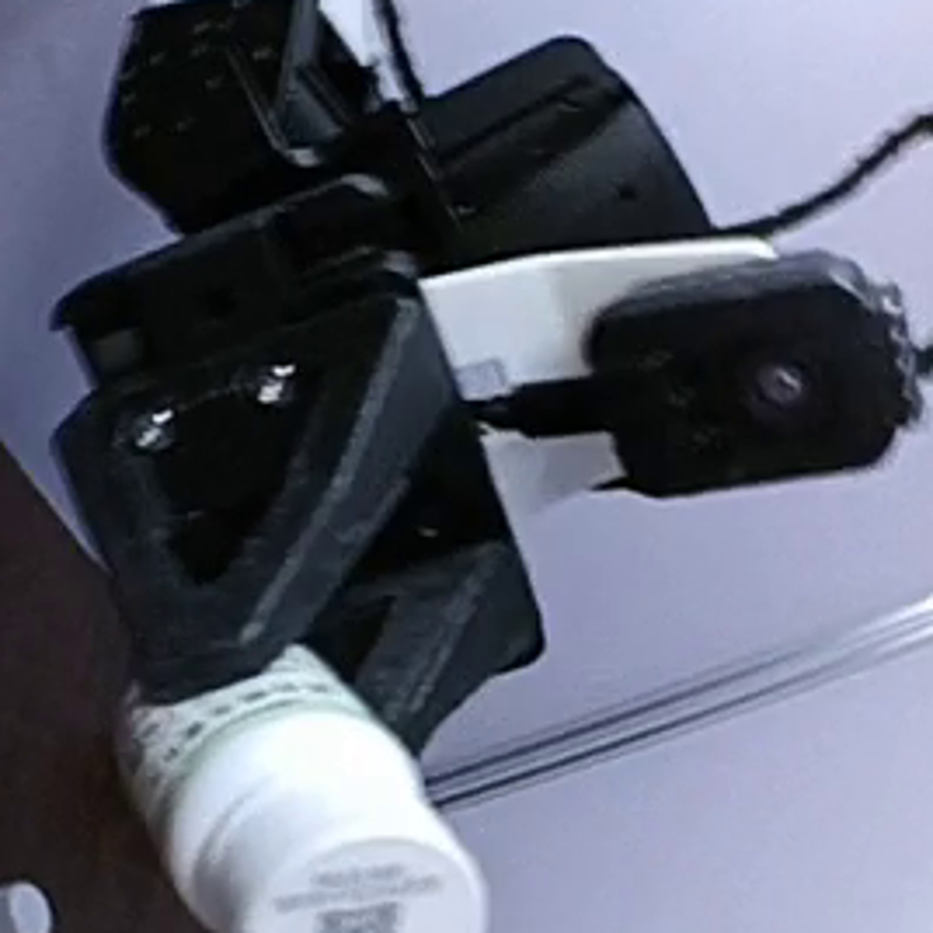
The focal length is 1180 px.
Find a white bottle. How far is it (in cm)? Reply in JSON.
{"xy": [294, 823], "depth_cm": 11.1}
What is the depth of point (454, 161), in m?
0.285
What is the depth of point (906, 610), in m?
0.935
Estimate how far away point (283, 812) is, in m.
0.114
